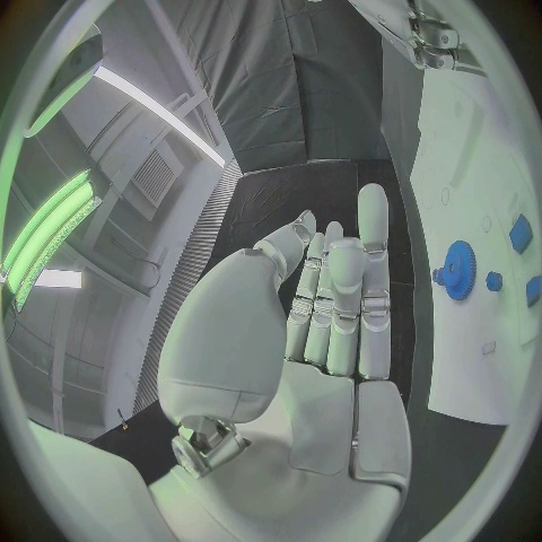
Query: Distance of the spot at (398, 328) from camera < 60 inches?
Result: yes
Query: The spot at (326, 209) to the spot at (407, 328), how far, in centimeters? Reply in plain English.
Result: As the crow flies, the spot at (326, 209) to the spot at (407, 328) is 72.4 centimeters.
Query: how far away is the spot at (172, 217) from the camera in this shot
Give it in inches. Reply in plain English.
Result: The estimated depth of the spot at (172, 217) from the camera is 63.1 inches.
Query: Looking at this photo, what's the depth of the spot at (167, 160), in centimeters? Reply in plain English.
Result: The distance between the lens and the spot at (167, 160) is 141.8 centimeters.
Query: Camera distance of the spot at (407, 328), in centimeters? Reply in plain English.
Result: The distance between the lens and the spot at (407, 328) is 60.0 centimeters.
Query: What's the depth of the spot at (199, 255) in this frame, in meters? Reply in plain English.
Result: The spot at (199, 255) has a depth from the camera of 1.249 meters.
